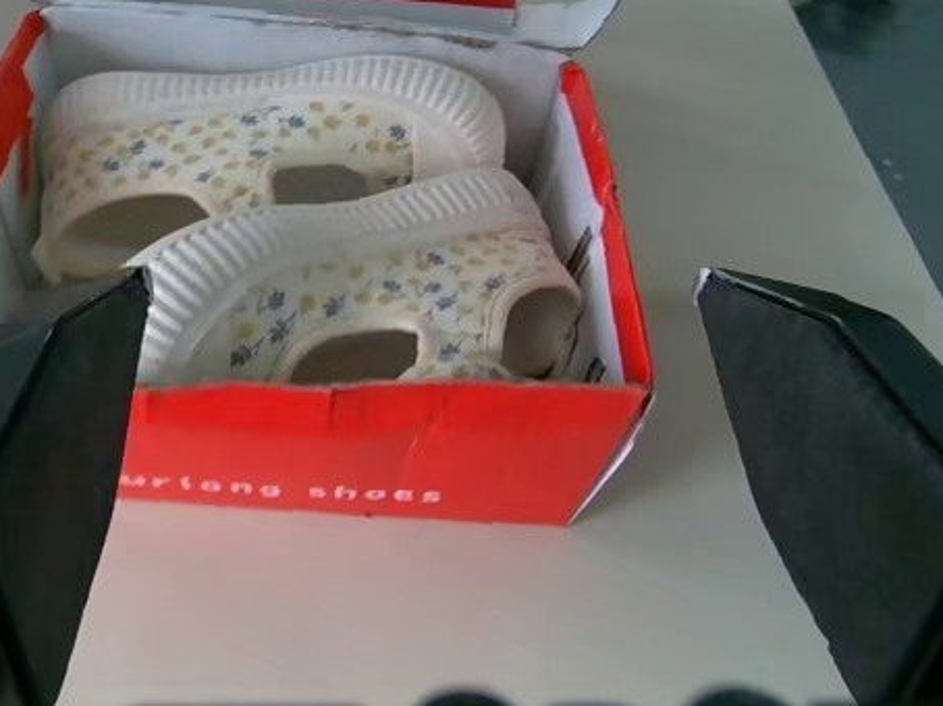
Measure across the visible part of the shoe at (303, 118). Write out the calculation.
True size ~ 14.9 cm
Endpoints: (44, 189), (465, 74)
Size in pixels = sqrt((465 - 44)**2 + (189 - 74)**2) = 436 px
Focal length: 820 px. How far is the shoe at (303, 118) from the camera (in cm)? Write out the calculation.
Depth = focal length * true size / size in pixels = 820 * 14.9 / 436 = 28.0 cm
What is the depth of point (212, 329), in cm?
21.5
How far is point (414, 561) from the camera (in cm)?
23.9
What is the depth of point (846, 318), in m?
0.076
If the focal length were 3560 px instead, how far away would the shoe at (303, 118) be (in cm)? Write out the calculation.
Depth = focal length * true size / size in pixels = 3560 * 14.9 / 436 = 121.7 cm
